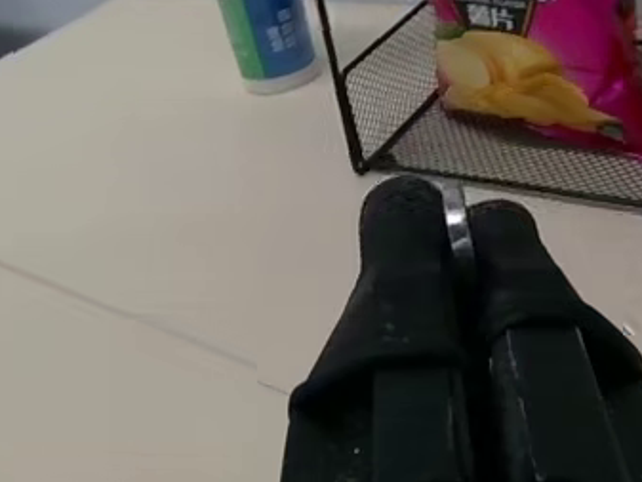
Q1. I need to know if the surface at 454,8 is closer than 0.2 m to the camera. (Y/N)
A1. N

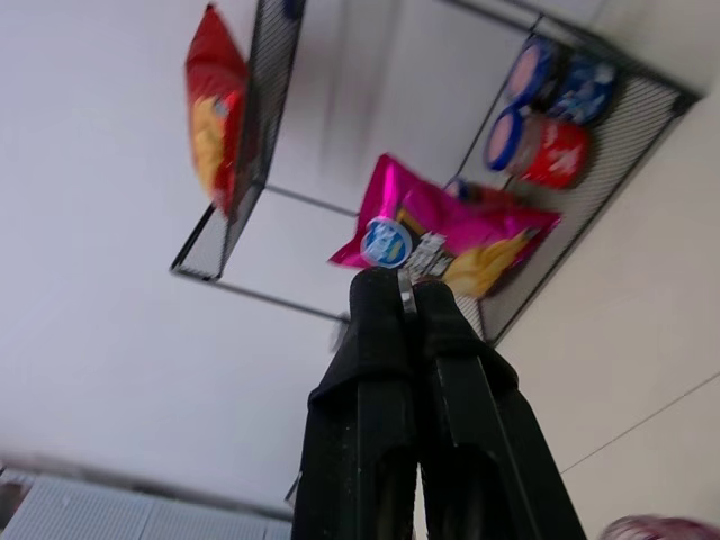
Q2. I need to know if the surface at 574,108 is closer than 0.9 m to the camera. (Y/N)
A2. Y

